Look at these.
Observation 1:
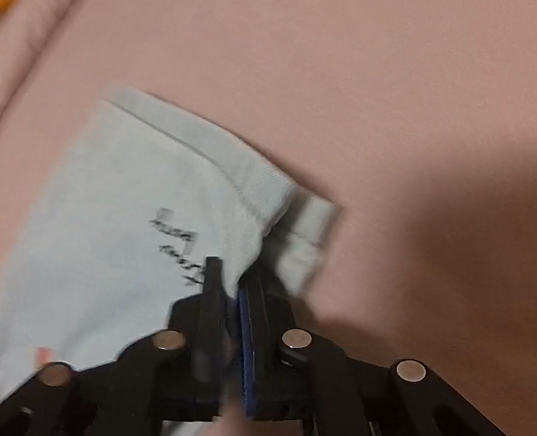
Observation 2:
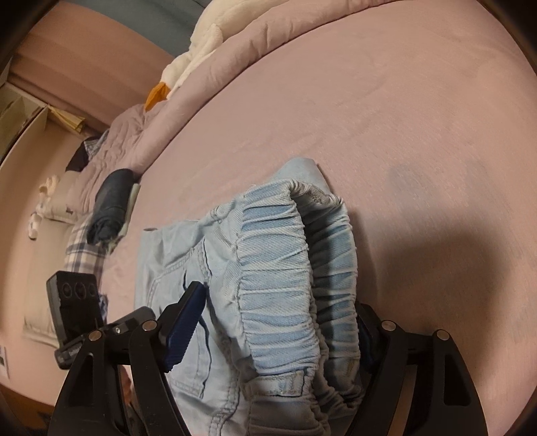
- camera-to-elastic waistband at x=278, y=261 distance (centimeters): 7
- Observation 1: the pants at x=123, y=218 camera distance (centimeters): 14
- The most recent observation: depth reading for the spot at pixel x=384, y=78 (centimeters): 11
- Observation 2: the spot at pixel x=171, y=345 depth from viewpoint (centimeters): 6
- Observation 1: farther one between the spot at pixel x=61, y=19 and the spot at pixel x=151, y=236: spot at pixel x=61, y=19
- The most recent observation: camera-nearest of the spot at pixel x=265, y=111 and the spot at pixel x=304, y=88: spot at pixel x=304, y=88
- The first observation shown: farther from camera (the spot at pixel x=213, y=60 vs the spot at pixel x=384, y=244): spot at pixel x=213, y=60
